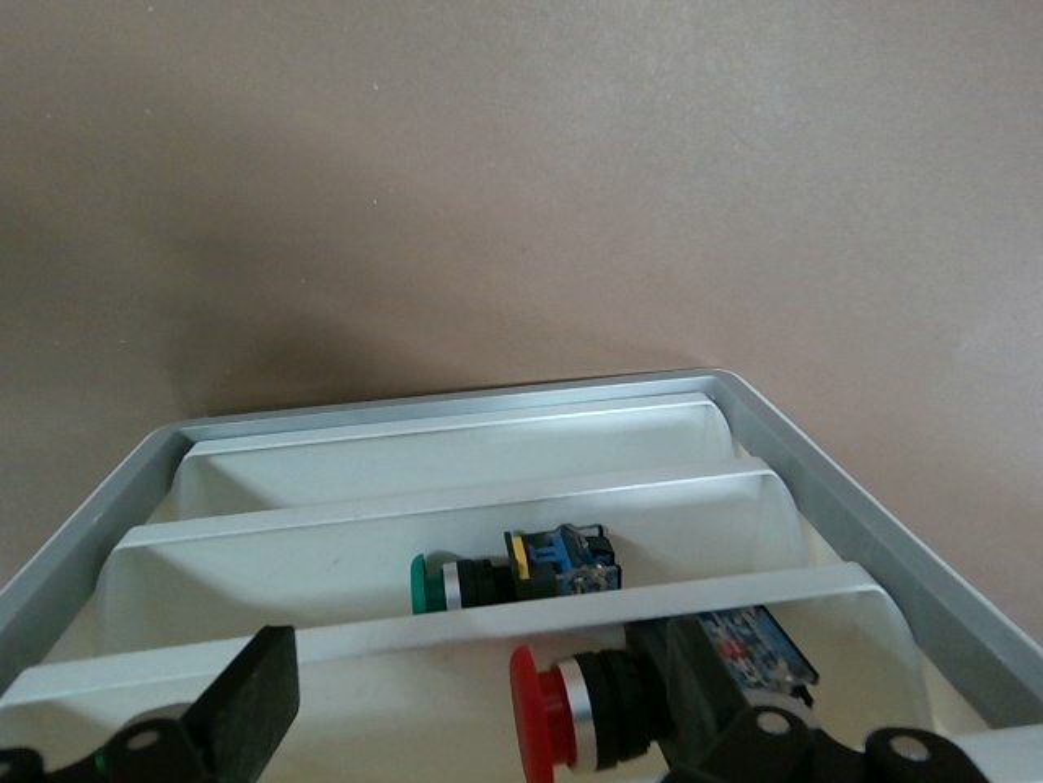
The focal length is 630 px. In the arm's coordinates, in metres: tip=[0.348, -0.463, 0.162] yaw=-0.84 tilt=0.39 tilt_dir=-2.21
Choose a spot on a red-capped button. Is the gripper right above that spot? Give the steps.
Red-capped button: pixel (564, 708)
Where the gripper would land: (476, 371)
Gap right in the picture ≈ 0.019 m
Gap up in the picture ≈ -0.016 m
Picture right, in the arm's axes = (cos(yaw), sin(yaw)) = (cos(-0.84), sin(-0.84)) = (0.667, -0.745)
Picture up, in the arm's axes = (-sin(yaw), cos(yaw)) = (0.745, 0.667)
Move = gap right × picture right + gap up × picture up = 0.019 × (0.667, -0.745) + (-0.016) × (0.745, 0.667) = (0.001, -0.025) m
Goal = tip + move = (0.348, -0.463) + (0.001, -0.025) = (0.349, -0.488) m
Distance to move = √(0.001² + (-0.025)²) = 0.025 m
Lined up (within 0.02 m)? 0.025 ≥ 0.02, so no
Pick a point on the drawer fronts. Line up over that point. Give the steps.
Drawer fronts: pixel (488, 620)
Where the gripper would land: (476, 371)
Gap right in the picture ≈ 0.000 m
Gap up in the picture ≈ -0.008 m
Picture right, in the arm's axes = (cos(yaw), sin(yaw)) = (cos(-0.84), sin(-0.84)) = (0.667, -0.745)
Picture up, in the arm's axes = (-sin(yaw), cos(yaw)) = (0.745, 0.667)
Move = gap right × picture right + gap up × picture up = 0.000 × (0.667, -0.745) + (-0.008) × (0.745, 0.667) = (-0.006, -0.005) m
Goal = tip + move = (0.348, -0.463) + (-0.006, -0.005) = (0.342, -0.468) m
Distance to move = √((-0.006)² + (-0.005)²) = 0.008 m
Lined up to begin with (within 0.02 m)? 0.008 < 0.02, so yes
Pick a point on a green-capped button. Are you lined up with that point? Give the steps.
Green-capped button: pixel (465, 581)
Where the gripper would land: (476, 371)
Gap right in the picture ≈ -0.007 m
Gap up in the picture ≈ -0.029 m
Picture right, in the arm's axes = (cos(yaw), sin(yaw)) = (cos(-0.84), sin(-0.84)) = (0.667, -0.745)
Picture up, in the arm's axes = (-sin(yaw), cos(yaw)) = (0.745, 0.667)
Move = gap right × picture right + gap up × picture up = -0.007 × (0.667, -0.745) + (-0.029) × (0.745, 0.667) = (-0.026, -0.014) m
Goal = tip + move = (0.348, -0.463) + (-0.026, -0.014) = (0.322, -0.477) m
Distance to move = √((-0.026)² + (-0.014)²) = 0.030 m
Lined up (within 0.02 m)? 0.030 ≥ 0.02, so no
